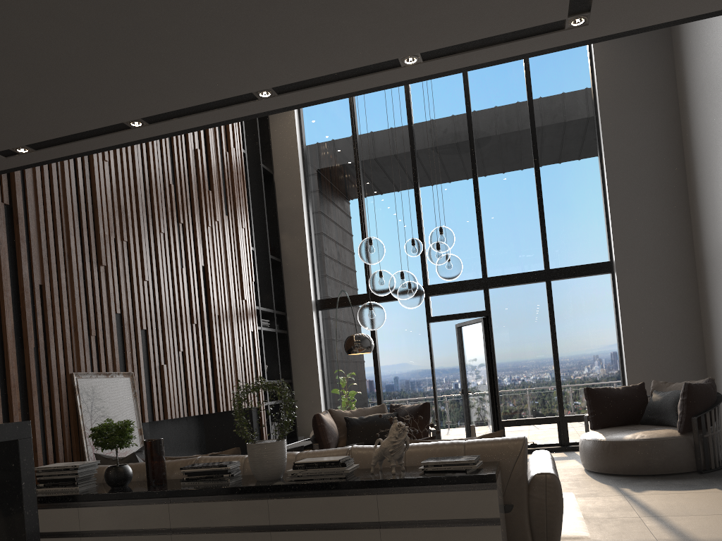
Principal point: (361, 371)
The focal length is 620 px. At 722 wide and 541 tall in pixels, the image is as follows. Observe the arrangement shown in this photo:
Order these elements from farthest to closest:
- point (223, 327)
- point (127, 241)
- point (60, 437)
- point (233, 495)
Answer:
1. point (223, 327)
2. point (127, 241)
3. point (60, 437)
4. point (233, 495)

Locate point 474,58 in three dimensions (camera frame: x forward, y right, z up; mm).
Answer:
(2900, 532, 1471)

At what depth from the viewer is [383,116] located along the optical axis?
9290mm

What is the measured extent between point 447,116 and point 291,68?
6.81 m

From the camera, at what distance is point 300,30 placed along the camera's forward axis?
8.36ft

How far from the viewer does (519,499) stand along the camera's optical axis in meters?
3.22

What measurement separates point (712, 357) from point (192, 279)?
626 centimetres

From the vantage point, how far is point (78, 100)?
2.95 m

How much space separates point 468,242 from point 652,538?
5.79 metres

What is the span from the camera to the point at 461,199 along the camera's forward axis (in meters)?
8.99

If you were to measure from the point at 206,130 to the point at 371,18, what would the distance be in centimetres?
513

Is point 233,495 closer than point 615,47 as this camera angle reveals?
Yes

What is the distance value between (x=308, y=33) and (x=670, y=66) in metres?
7.34

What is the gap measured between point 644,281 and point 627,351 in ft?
3.10

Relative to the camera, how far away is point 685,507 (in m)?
4.71

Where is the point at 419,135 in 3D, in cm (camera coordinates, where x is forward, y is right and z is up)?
(915, 86, 349)

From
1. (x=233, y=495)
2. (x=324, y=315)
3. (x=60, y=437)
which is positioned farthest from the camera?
(x=324, y=315)

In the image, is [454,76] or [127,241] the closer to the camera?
[127,241]

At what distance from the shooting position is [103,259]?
5.10m

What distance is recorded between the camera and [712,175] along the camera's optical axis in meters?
6.94

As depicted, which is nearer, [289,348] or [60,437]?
[60,437]

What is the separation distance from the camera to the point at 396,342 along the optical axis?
9.25 meters

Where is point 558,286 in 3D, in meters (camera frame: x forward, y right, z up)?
(8.64, 2.77, 1.18)
